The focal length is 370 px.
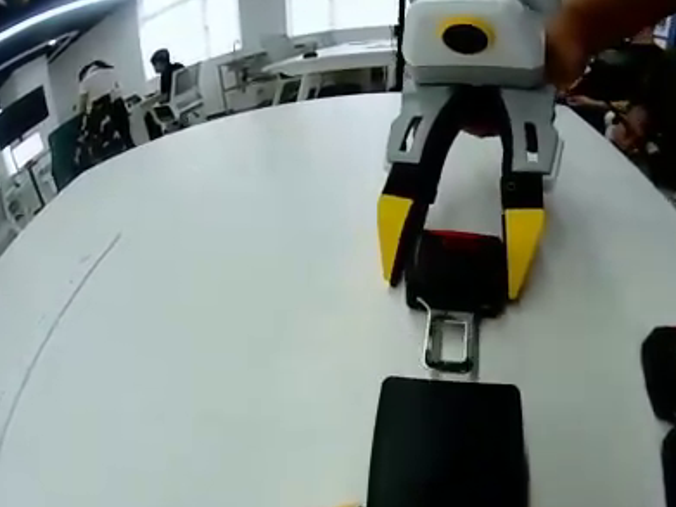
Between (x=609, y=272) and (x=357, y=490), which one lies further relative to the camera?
(x=609, y=272)

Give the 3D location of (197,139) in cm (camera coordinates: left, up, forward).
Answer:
(25.7, 21.1, 60.2)

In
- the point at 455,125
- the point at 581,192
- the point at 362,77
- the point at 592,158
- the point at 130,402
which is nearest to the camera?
the point at 130,402

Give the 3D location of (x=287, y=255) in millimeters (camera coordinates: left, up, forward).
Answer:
(34, 0, 250)

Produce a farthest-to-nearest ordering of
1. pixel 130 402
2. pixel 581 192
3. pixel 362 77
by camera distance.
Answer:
pixel 362 77 > pixel 581 192 > pixel 130 402

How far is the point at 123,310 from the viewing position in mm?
245

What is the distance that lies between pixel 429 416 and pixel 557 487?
66 millimetres

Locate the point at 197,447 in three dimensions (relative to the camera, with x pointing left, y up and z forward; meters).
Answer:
(0.071, -0.083, 0.146)

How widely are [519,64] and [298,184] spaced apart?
22.5 centimetres

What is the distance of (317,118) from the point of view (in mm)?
536

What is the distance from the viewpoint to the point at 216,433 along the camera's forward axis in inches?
5.93

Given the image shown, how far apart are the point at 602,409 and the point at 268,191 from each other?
0.315m

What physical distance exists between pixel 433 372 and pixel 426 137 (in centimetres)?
13.4

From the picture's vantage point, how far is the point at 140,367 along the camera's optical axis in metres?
0.195

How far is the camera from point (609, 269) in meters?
0.189

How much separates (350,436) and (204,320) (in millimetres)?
121

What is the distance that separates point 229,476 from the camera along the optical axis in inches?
5.20

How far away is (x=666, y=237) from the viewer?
0.209m

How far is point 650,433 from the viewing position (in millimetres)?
101

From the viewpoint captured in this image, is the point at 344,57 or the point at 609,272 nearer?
the point at 609,272

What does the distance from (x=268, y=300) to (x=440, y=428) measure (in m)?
0.141

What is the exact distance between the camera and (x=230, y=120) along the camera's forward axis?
66.5cm

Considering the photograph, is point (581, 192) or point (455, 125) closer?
point (455, 125)
